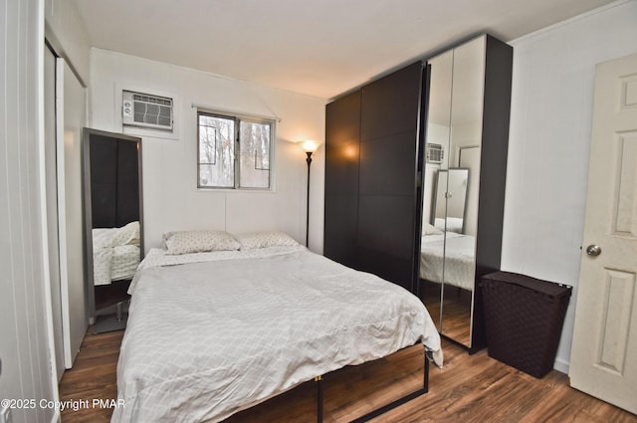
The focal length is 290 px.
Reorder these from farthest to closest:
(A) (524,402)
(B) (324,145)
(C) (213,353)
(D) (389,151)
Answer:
(B) (324,145) → (D) (389,151) → (A) (524,402) → (C) (213,353)

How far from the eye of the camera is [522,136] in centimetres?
241

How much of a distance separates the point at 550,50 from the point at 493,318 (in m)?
2.13

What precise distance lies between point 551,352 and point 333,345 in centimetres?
176

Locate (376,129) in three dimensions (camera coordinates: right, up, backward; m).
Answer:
(0.62, 0.87, -3.10)

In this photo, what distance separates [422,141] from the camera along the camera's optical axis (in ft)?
8.78

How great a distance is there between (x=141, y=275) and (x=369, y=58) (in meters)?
2.78

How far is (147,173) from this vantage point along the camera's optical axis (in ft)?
9.95

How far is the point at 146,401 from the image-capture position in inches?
44.2

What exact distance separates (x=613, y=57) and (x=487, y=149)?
91cm

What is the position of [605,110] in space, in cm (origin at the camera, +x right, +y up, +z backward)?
(184, 64, -186)

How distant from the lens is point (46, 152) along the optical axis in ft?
5.94

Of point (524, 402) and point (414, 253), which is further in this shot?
point (414, 253)

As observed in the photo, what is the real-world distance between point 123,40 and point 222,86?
100 cm

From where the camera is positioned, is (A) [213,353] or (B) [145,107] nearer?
(A) [213,353]

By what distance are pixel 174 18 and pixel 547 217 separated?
128 inches

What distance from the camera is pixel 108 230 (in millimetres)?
2680

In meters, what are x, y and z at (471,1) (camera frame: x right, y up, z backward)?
(1.01, 1.39, -1.93)

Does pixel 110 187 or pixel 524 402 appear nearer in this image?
pixel 524 402

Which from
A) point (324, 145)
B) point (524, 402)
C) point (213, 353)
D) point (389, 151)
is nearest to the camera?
point (213, 353)

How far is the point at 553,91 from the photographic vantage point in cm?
221

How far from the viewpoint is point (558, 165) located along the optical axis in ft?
7.23

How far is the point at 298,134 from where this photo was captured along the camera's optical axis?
391cm
